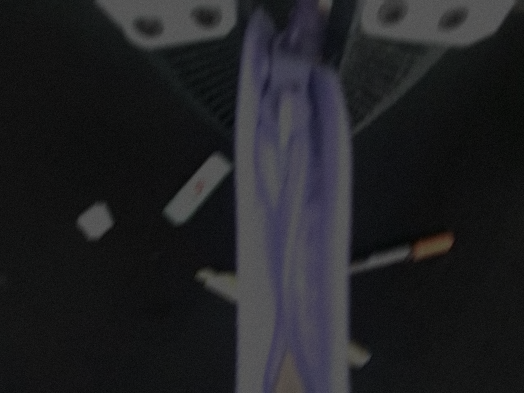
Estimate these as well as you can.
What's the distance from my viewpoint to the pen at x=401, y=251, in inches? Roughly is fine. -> Roughly 11 in.
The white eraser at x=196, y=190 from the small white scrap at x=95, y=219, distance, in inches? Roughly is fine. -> I get 4 in.
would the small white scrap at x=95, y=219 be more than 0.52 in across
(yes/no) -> Yes
